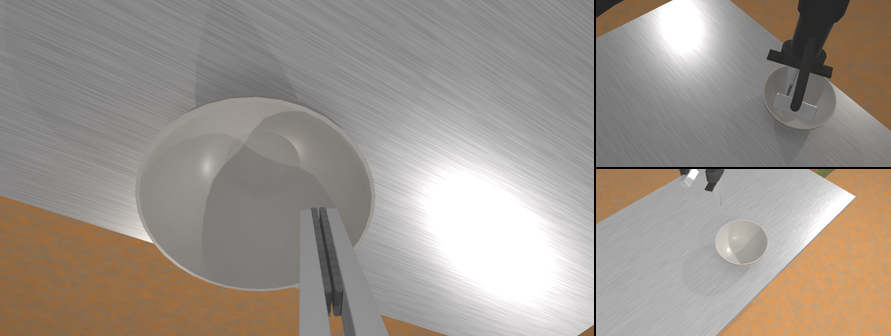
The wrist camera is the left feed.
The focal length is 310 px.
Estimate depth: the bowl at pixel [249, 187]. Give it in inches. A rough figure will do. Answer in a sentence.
From the lens, the bowl at pixel [249, 187] is about 13 in away.
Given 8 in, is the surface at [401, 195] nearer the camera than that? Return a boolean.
False
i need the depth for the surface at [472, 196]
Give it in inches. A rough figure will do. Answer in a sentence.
Looking through the camera, the surface at [472, 196] is about 14 in away.
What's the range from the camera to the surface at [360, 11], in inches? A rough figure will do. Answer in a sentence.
The surface at [360, 11] appears at a camera distance of 10 in.
